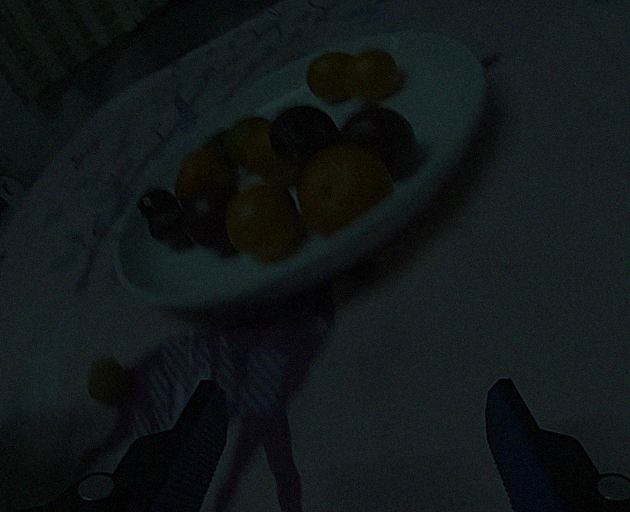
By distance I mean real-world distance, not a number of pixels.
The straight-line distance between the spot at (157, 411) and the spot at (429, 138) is 208 millimeters.
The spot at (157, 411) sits 243 millimeters from the camera.
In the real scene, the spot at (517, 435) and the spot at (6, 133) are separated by 1849 millimeters, point to point.
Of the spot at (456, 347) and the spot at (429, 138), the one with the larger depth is the spot at (429, 138).
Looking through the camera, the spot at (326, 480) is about 169 millimeters away.
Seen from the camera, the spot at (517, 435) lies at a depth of 90 millimeters.
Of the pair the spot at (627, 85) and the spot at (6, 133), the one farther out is the spot at (6, 133).
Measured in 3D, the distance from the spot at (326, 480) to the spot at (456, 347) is 69 millimeters.
